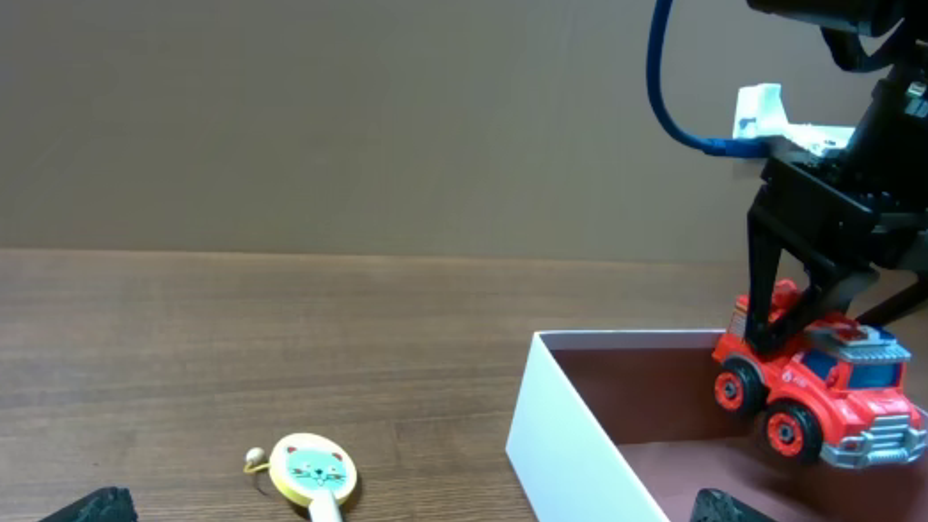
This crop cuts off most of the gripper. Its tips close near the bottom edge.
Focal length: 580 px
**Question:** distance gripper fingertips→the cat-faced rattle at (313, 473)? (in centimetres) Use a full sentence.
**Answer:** The straight-line distance between the gripper tips and the cat-faced rattle at (313, 473) is 23.0 cm.

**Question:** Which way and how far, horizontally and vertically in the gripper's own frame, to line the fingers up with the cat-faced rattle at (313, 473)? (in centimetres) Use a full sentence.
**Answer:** The alignment correction needed for the cat-faced rattle at (313, 473) in gripper coordinates is 5.6 cm left and 14.3 cm down.

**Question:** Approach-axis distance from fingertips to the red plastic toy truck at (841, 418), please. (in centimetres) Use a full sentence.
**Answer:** Depth-wise, along the approach, the red plastic toy truck at (841, 418) lies in front of the fingers by 15.4 cm.

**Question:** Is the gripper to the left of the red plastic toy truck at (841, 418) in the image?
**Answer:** yes

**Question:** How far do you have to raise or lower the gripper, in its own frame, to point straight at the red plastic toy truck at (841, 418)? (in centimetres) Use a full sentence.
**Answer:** The up/down offset of the red plastic toy truck at (841, 418) from the tool axis, in the tool frame, is 9.3 cm down.

